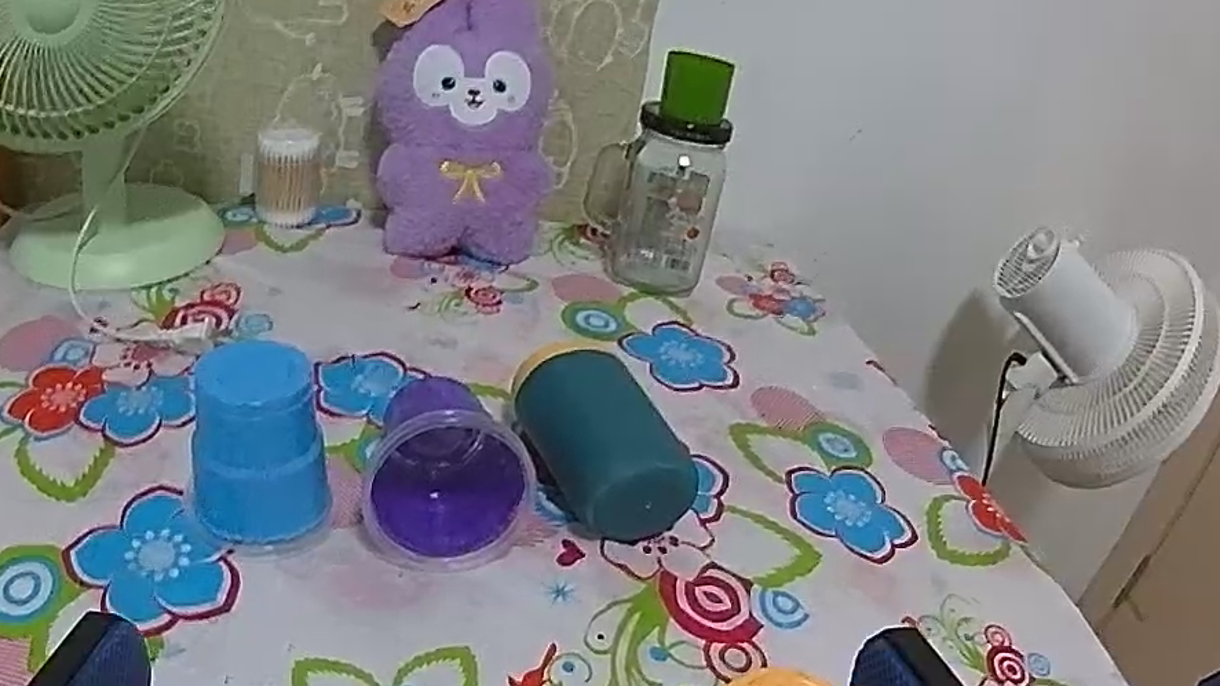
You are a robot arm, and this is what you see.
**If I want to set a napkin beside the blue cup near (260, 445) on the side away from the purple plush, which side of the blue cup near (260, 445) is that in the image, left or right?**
Left

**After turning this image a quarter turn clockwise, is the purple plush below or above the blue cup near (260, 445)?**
Below

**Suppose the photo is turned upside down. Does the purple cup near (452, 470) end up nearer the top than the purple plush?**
Yes

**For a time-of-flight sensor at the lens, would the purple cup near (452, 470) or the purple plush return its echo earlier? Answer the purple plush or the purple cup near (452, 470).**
The purple cup

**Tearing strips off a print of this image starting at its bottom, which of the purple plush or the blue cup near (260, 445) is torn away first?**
The blue cup

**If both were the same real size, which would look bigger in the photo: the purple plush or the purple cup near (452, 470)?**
The purple cup

